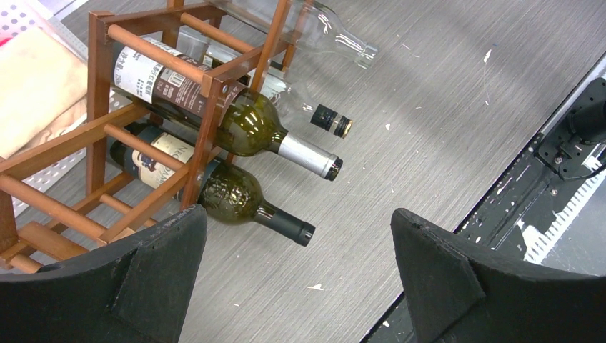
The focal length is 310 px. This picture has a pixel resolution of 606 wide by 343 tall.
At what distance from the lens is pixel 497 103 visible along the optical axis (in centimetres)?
53.8

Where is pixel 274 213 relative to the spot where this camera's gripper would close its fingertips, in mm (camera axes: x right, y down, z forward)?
(-33, 32, 243)

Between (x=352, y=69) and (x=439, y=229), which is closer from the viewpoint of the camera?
(x=439, y=229)

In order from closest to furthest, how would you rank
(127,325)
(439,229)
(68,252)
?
(127,325)
(439,229)
(68,252)

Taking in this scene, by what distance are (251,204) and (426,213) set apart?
287mm

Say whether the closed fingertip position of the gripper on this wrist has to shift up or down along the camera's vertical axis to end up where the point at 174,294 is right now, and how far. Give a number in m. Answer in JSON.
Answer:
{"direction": "down", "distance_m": 0.026}

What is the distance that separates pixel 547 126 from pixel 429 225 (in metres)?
0.579

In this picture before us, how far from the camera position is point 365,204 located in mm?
492

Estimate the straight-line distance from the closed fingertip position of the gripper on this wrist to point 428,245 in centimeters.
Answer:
6.5

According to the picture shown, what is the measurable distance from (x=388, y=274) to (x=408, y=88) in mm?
311

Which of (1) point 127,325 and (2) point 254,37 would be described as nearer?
(1) point 127,325

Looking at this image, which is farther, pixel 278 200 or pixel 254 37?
pixel 254 37

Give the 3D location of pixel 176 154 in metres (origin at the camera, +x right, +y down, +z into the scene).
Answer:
(-0.152, -0.023, 0.370)

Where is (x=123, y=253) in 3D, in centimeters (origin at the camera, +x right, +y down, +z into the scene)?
(-5.0, 2.2, 8.5)

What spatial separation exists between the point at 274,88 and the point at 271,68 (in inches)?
1.02

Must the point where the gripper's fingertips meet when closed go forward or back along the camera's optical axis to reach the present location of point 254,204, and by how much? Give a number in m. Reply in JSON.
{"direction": "forward", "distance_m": 0.237}

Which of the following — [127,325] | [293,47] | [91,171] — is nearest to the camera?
[127,325]

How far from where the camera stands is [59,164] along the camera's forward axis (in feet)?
1.454

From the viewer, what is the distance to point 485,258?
0.268 feet

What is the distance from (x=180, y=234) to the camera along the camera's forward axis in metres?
0.117

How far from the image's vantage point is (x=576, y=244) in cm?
50.0

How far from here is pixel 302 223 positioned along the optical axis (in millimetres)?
394

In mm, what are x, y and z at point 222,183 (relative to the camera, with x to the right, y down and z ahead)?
(-97, 12, 376)

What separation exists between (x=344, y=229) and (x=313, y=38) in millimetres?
280

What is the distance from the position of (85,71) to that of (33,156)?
223 millimetres

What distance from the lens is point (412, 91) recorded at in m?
0.531

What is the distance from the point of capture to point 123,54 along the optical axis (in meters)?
0.312
